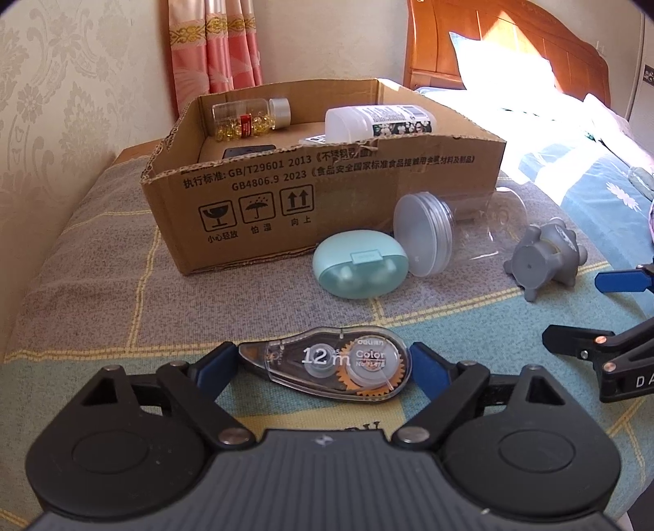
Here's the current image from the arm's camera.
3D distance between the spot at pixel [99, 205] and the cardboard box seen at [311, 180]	0.248 m.
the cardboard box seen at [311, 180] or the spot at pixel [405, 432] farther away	The cardboard box seen at [311, 180].
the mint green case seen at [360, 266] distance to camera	0.173 m.
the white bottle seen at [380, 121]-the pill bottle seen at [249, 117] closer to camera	The white bottle.
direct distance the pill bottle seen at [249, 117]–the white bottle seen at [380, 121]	0.183 m.
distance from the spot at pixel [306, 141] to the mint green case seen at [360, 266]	0.167 m.
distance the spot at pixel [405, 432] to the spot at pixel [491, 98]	1.439 m.
